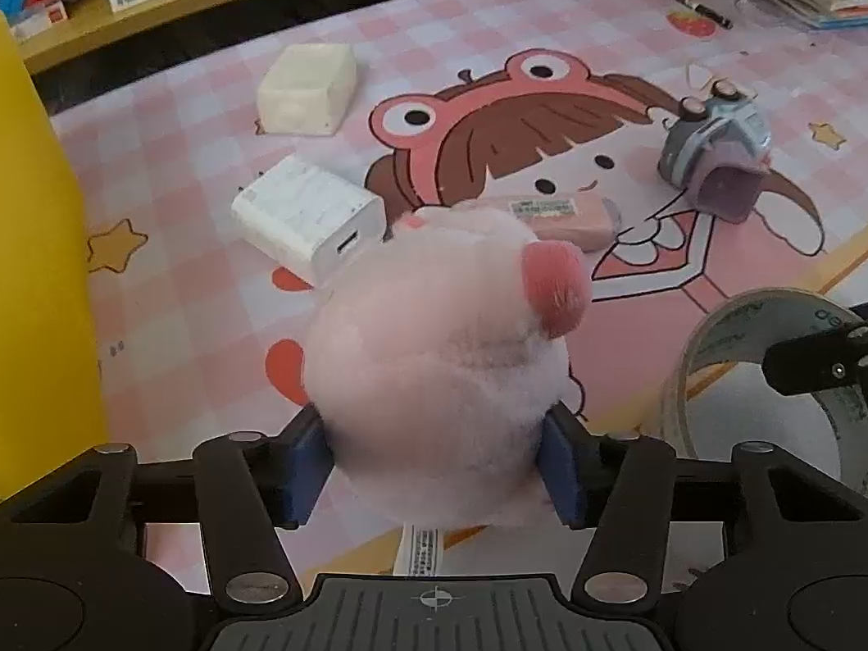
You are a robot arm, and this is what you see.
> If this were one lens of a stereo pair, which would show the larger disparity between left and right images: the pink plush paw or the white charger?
The pink plush paw.
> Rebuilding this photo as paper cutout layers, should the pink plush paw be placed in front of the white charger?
Yes.
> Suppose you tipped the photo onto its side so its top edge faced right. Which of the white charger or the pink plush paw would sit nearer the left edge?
The pink plush paw.
